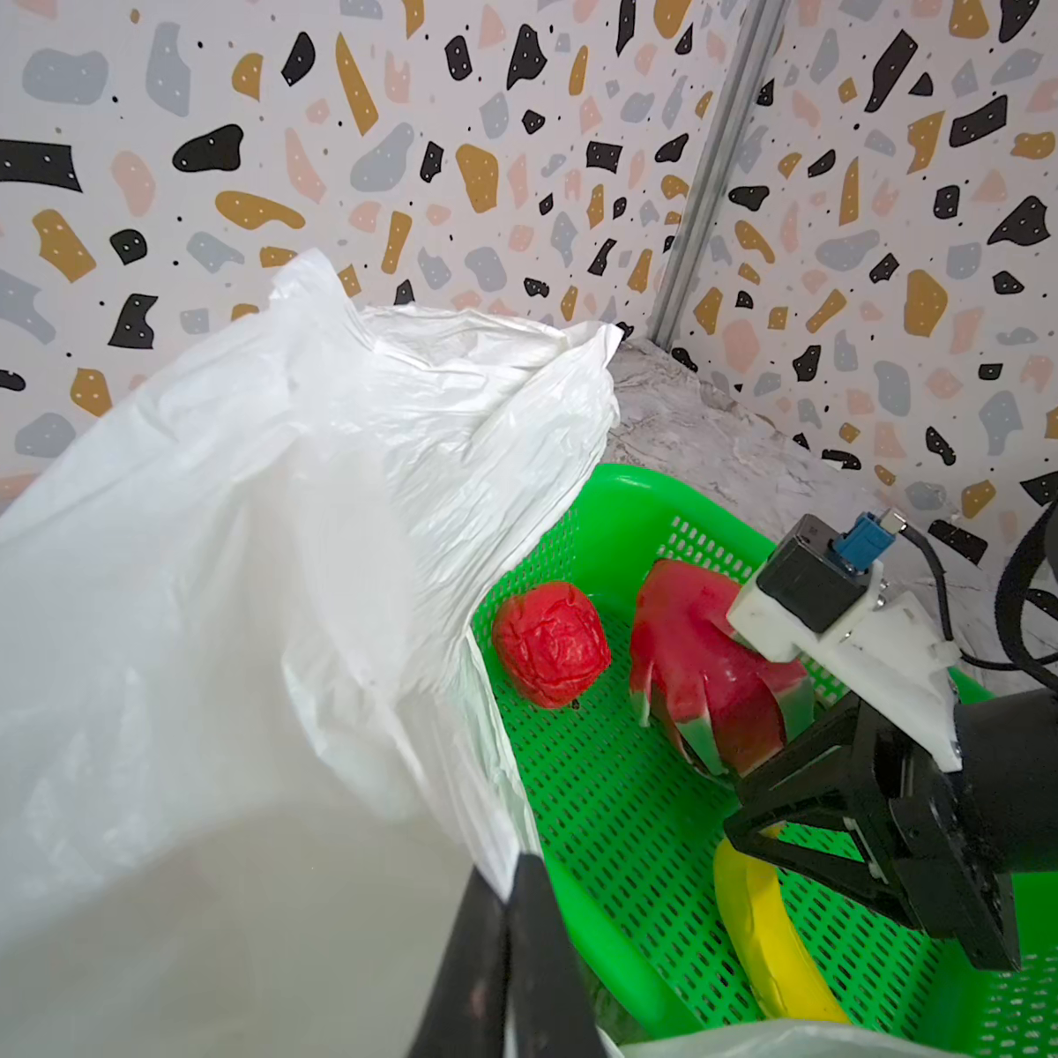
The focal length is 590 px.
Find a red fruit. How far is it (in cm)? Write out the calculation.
Position in the image: (547, 629)
Edges: (503, 666), (601, 626)
Apparent size = √((601 - 503)² + (666 - 626)²) = 106 px
Real size ≈ 6.3 cm
Distance from the camera = focal length · real size / apparent size = 590 · 6.3 / 106 = 35.1 cm
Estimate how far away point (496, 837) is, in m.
0.091
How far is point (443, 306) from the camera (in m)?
0.606
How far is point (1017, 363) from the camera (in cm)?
57.7
